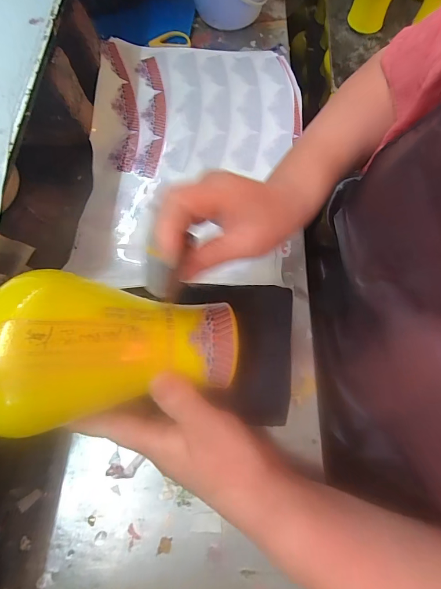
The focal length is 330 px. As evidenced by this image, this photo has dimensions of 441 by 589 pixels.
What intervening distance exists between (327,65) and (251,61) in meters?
0.302

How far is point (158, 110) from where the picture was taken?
0.437 metres

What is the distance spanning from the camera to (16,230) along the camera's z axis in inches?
16.34

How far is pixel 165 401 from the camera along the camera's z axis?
0.822 feet

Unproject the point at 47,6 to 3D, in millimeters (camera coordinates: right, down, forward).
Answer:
(-183, -309, 315)

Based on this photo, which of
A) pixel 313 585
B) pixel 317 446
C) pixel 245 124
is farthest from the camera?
pixel 245 124

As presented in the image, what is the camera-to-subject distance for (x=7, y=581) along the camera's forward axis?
35.6 cm

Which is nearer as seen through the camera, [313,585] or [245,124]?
[313,585]

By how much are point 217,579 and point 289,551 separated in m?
0.122

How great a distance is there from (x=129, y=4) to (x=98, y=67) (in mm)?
203

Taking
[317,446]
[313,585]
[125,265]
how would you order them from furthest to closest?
[125,265]
[317,446]
[313,585]

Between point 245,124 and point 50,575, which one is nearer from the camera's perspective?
point 50,575

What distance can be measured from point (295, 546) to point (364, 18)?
0.743m

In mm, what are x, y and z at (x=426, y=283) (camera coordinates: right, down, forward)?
(142, -11, 211)

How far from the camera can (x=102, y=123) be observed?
42.3 cm

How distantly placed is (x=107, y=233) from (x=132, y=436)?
9.22 inches

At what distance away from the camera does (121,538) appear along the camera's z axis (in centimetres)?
35.3

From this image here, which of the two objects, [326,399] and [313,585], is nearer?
[313,585]

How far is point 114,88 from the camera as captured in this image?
0.427m

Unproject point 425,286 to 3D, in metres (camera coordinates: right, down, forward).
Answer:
(0.141, -0.008, 0.213)

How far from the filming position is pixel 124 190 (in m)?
0.415

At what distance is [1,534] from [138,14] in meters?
0.704

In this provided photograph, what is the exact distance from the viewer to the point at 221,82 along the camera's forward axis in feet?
1.459
